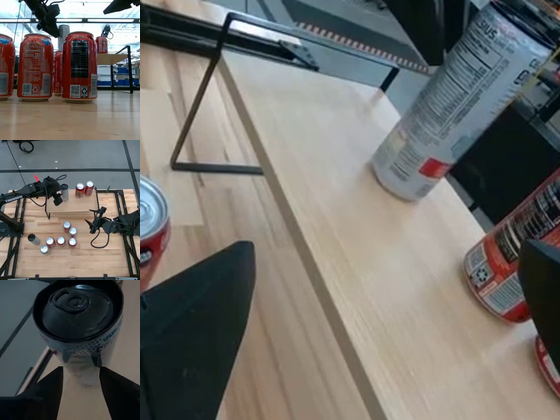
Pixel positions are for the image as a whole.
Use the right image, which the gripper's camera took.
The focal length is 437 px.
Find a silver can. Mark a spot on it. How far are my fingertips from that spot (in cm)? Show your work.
Where the fingertips would meet: at (392, 254), depth ≈ 10.9 cm
Silver can: at (455, 104), depth ≈ 30.0 cm
Forward = object depth - fingertip depth = 30.0 - 10.9 = 19.1 cm
Right of the fingertips ≈ 6.2 cm
Down from the fingertips ≈ -7.1 cm
Distance = √(forward² + right² + down²) = √(19.1² + 6.2² + (-7.1)²) = 21.3 cm
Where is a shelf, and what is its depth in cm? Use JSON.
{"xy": [316, 192], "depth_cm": 31.2}
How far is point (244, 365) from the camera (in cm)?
34.5
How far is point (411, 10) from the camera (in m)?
0.30
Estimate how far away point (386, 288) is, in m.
0.28
